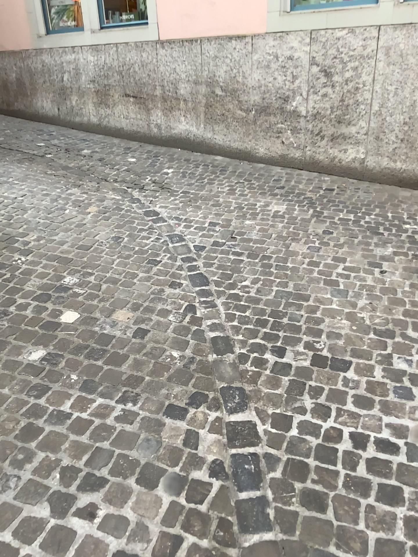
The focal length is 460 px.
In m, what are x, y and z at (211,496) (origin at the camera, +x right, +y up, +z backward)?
(0.01, -0.76, -1.57)

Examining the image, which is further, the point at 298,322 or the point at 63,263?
the point at 63,263

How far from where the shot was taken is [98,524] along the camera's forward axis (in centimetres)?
148

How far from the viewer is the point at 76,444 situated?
1.76m

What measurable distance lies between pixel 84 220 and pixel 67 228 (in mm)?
196

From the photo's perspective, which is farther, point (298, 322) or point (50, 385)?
point (298, 322)

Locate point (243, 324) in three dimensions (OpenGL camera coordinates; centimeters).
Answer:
(19, -27, -245)

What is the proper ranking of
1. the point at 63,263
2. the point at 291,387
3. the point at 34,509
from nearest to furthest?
the point at 34,509 → the point at 291,387 → the point at 63,263

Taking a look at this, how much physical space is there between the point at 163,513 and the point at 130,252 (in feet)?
6.42

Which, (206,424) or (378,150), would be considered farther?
(378,150)

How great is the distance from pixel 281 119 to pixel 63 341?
3466 millimetres

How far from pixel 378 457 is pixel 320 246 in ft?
5.87

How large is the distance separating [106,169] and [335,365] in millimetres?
3525

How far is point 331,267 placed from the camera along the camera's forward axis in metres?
2.94

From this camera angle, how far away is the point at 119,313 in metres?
2.54

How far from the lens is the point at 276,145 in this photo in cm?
489

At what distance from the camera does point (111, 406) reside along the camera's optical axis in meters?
1.94

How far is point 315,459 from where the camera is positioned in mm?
1683

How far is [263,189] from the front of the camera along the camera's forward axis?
434 cm

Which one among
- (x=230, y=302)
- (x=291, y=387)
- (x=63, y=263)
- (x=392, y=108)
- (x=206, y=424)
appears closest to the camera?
(x=206, y=424)

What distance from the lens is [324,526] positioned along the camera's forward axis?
4.80 feet

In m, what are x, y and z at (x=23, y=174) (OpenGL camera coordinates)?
(-1.83, 0.98, -4.59)

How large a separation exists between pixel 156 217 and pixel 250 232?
2.60 feet
